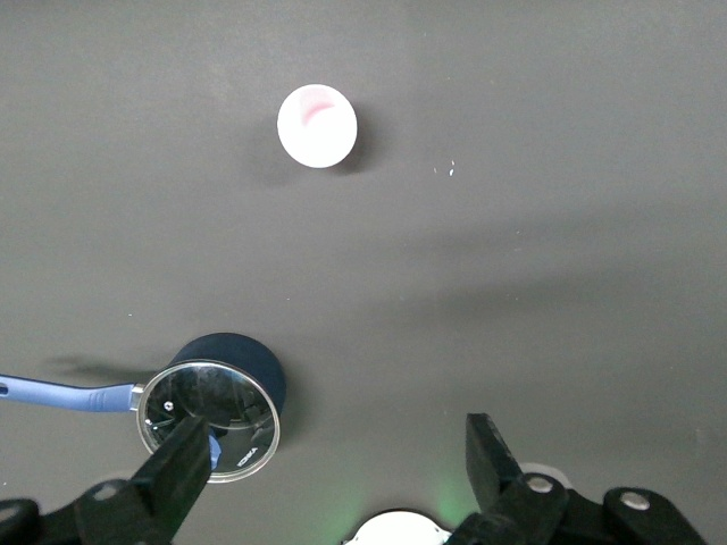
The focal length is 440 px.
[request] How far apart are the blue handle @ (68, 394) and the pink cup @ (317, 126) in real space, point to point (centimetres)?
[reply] About 43.8 centimetres.
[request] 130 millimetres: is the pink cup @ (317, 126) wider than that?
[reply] No.
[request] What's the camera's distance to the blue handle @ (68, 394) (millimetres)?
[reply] About 530 millimetres.
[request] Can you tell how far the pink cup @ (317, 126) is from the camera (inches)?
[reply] About 18.3 inches.
